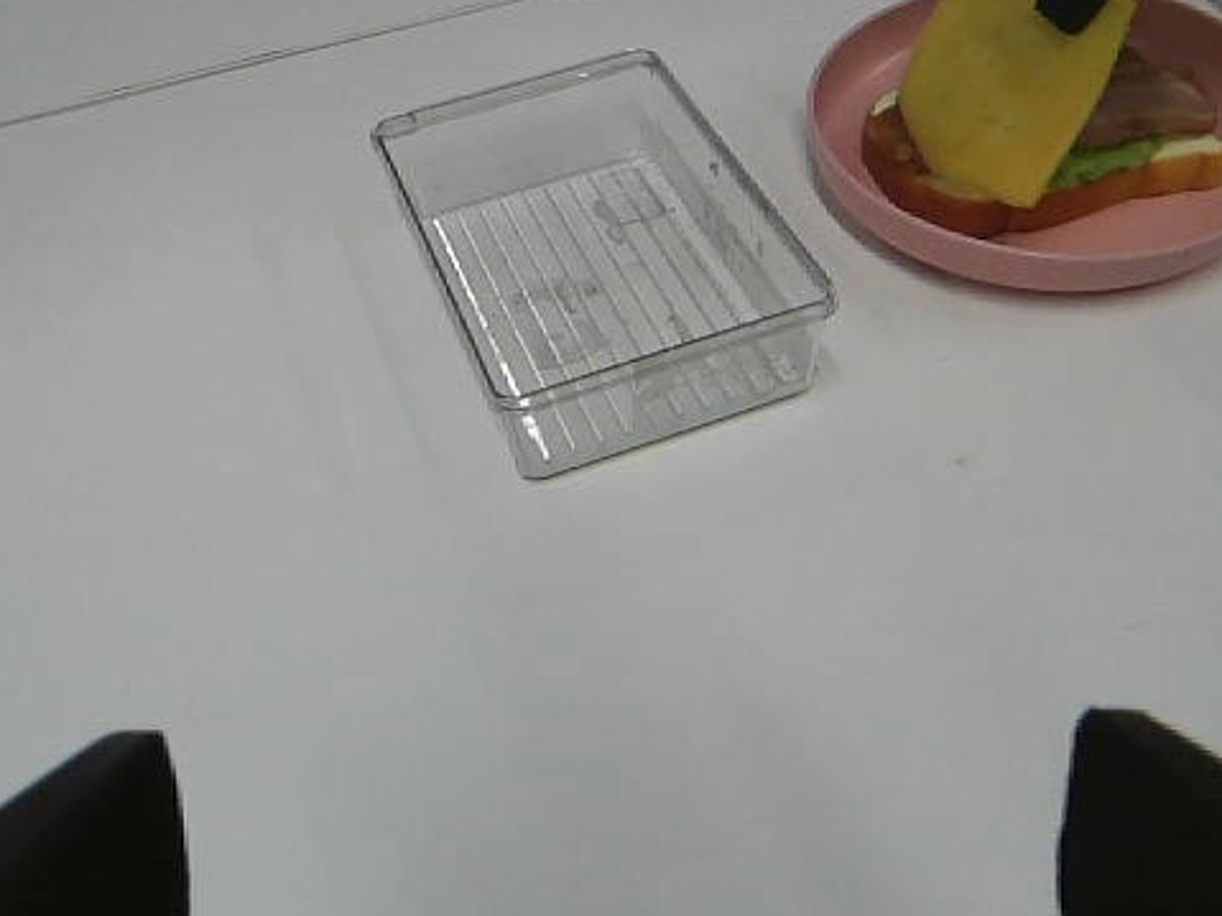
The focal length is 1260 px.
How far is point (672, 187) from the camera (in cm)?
58.1
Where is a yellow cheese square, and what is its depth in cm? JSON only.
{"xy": [996, 93], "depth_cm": 50.7}
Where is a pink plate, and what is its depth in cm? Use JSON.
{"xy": [1162, 238], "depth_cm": 53.1}
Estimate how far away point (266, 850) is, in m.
0.382
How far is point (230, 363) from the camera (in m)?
0.524
